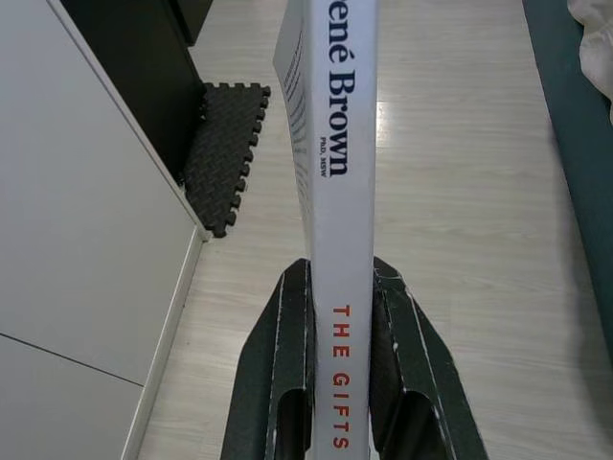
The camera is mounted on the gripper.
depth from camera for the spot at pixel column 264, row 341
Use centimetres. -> 7.2 centimetres
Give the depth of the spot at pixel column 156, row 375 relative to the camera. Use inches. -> 30.5 inches
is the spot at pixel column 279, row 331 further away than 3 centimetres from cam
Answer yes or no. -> Yes
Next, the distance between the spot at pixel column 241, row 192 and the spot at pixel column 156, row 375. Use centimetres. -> 50.1 centimetres
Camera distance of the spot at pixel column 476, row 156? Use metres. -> 1.029 metres
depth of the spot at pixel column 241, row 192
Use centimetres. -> 107.0 centimetres
